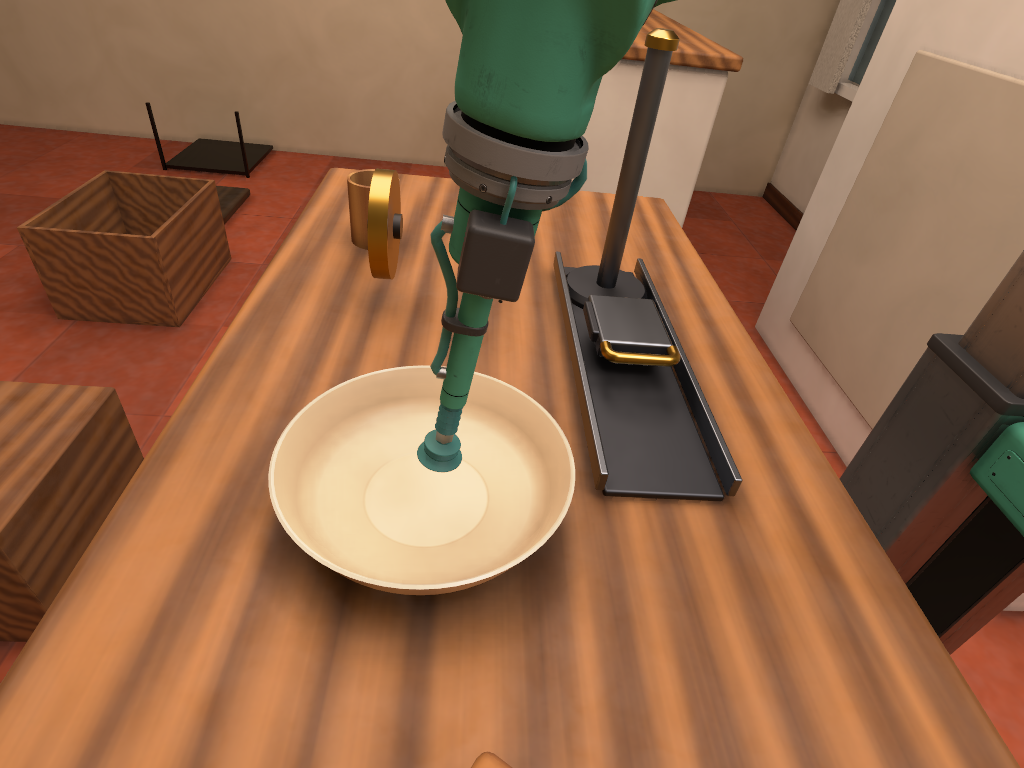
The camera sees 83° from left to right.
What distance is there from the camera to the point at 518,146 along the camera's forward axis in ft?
0.821

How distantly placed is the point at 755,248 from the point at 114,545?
340.6 cm

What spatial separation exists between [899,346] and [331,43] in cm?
328.6

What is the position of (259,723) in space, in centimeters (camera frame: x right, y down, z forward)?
(-14.9, 20.0, 34.0)

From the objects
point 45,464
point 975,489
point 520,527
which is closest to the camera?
point 520,527

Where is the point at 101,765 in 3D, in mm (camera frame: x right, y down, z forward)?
(-225, 209, 316)

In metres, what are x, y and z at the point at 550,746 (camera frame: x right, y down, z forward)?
(0.023, 0.217, 0.347)

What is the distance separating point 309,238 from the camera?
82.9 centimetres

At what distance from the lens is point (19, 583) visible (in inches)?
42.59

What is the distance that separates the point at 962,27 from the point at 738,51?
6.972ft

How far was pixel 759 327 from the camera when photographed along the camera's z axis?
8.247ft

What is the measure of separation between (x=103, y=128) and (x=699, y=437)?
14.296 feet

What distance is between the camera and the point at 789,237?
3444mm

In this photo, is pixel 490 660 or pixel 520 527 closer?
pixel 490 660

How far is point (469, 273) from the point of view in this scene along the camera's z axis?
0.911 ft

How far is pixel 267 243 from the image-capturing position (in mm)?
2700

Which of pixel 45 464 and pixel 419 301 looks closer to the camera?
pixel 419 301

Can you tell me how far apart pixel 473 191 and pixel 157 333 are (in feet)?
7.239

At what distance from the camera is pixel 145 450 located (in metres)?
1.653

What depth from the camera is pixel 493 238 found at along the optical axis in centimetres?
26.6

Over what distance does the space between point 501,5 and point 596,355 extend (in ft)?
1.528

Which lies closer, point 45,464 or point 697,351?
point 697,351

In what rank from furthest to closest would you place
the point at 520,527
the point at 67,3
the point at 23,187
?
the point at 67,3 > the point at 23,187 > the point at 520,527
